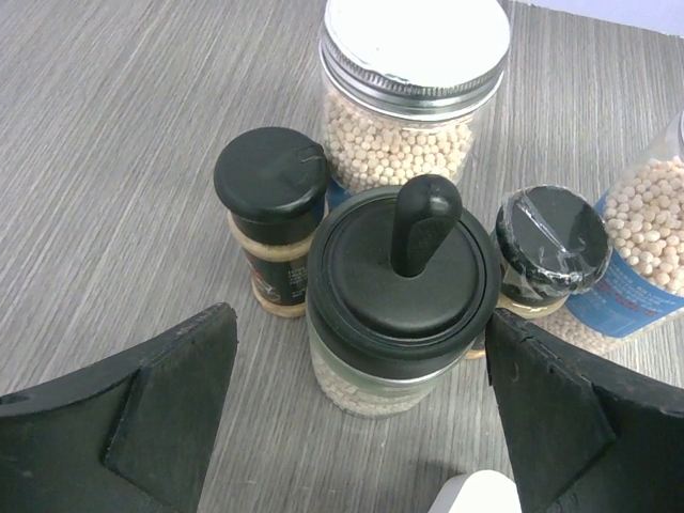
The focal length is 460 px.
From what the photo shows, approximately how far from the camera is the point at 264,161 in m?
0.165

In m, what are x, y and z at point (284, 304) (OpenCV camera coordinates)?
(-0.028, 0.024, 0.234)

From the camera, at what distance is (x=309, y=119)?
0.312 m

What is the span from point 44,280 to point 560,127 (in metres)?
0.337

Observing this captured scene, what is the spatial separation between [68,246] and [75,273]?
0.059ft

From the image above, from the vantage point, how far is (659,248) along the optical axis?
16.0 centimetres

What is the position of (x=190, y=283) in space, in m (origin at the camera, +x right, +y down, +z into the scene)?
(-0.082, 0.015, 0.257)

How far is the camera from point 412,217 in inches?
4.45

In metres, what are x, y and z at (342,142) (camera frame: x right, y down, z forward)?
(0.000, -0.040, 0.162)

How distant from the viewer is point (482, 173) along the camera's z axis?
0.299 metres

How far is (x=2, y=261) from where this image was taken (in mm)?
259

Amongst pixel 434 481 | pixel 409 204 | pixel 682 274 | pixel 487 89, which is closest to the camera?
pixel 409 204

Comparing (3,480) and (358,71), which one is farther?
(358,71)

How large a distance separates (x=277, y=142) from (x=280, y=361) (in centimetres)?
11.8

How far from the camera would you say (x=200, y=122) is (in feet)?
1.011

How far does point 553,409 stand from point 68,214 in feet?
0.907

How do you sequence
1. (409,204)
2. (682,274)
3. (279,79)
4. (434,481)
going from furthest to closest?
(279,79), (434,481), (682,274), (409,204)

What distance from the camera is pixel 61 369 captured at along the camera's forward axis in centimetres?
23.4

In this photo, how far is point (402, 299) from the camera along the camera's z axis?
0.137 metres

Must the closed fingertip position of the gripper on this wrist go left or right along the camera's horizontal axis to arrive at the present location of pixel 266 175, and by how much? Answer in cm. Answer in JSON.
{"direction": "left", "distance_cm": 3.2}

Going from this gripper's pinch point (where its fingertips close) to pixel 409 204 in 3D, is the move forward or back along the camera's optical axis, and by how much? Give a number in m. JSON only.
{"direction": "back", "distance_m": 0.037}

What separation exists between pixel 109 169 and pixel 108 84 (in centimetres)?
7.2

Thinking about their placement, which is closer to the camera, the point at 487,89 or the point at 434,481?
the point at 487,89

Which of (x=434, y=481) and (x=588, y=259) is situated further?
(x=434, y=481)

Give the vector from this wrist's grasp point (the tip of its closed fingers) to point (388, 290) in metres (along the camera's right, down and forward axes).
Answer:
(0.008, -0.009, -0.011)

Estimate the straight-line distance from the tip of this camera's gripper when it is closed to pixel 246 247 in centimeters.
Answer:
6.0

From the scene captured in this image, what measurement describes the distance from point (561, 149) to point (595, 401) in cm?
27.6
